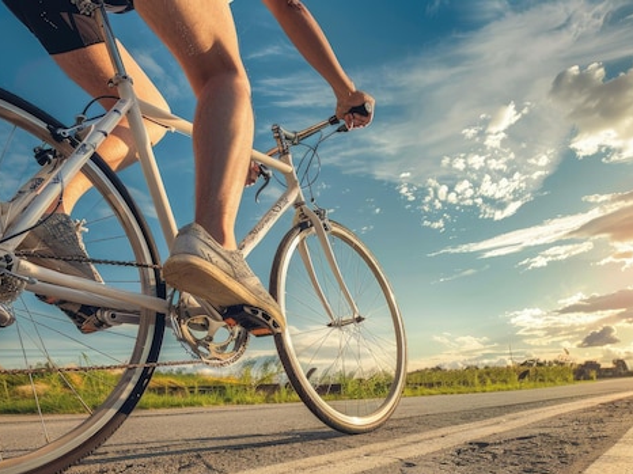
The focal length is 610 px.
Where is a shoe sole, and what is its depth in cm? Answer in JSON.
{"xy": [211, 284], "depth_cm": 114.4}
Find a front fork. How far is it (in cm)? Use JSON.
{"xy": [334, 266], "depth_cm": 205.6}
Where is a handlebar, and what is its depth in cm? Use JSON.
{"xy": [311, 131], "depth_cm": 199.1}
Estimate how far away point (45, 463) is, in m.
1.030
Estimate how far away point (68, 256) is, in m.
1.191
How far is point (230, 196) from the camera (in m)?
1.209
